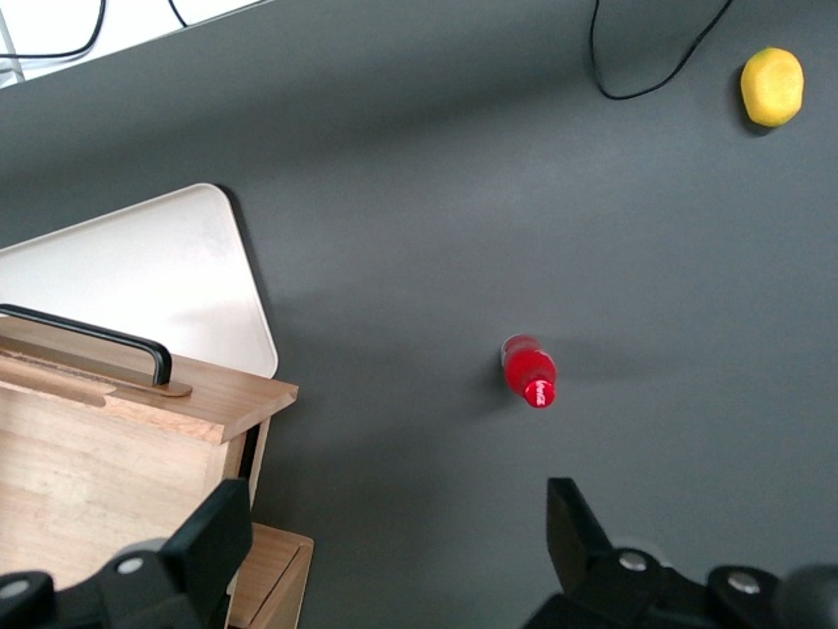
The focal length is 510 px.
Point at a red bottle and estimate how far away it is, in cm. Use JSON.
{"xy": [528, 366], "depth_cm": 49.2}
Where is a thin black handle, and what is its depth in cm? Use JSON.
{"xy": [159, 353], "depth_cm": 39.0}
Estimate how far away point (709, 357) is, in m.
0.61
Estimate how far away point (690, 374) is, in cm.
61.3
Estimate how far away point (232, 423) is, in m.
0.36
